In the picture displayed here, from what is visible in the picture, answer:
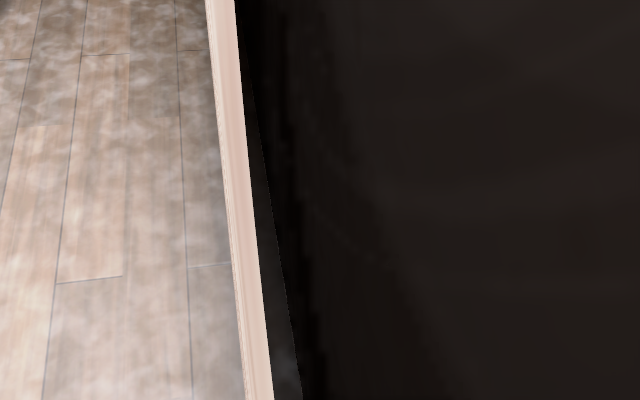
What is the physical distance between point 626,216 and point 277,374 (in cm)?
72.4

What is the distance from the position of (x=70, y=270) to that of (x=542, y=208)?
84.9 centimetres

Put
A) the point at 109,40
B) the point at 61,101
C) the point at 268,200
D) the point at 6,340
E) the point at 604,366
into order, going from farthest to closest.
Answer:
1. the point at 109,40
2. the point at 61,101
3. the point at 268,200
4. the point at 6,340
5. the point at 604,366

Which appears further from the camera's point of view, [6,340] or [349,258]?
[6,340]

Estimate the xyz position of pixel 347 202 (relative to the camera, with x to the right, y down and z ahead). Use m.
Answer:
(0.019, 0.002, 0.366)

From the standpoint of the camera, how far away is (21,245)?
87.4 cm

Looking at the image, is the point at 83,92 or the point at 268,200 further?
the point at 83,92

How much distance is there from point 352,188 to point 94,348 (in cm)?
59.8

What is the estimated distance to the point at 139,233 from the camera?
904mm

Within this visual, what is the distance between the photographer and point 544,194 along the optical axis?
0.140 m

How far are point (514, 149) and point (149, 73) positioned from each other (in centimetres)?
110.1

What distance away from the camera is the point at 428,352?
23.8 cm

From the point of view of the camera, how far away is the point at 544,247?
0.468 feet

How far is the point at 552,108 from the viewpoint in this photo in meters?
0.133

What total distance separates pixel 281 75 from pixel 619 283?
0.565 meters

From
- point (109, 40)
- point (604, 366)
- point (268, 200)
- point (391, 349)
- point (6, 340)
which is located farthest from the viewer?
point (109, 40)

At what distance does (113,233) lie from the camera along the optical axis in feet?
2.954

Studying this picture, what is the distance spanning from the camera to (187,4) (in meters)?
1.298

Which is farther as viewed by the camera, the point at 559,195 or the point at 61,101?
the point at 61,101

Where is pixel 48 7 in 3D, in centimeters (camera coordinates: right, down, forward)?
(-62.3, -44.2, 124.9)

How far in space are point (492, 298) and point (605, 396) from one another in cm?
5.2

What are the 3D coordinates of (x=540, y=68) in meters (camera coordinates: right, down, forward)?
(0.055, -0.033, 0.136)

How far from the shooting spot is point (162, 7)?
4.209 feet
